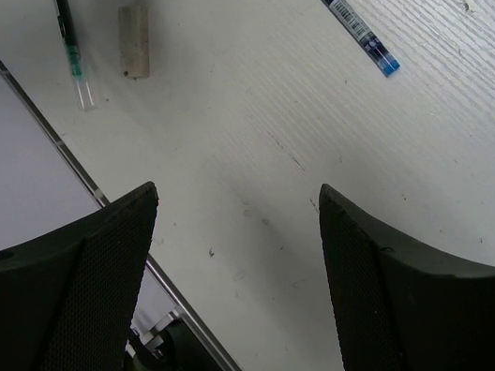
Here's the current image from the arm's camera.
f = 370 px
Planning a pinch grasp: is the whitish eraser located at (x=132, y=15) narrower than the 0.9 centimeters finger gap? No.
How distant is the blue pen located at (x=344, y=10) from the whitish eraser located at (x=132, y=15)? 16.1 centimeters.
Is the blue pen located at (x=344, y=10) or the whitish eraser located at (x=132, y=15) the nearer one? The blue pen.
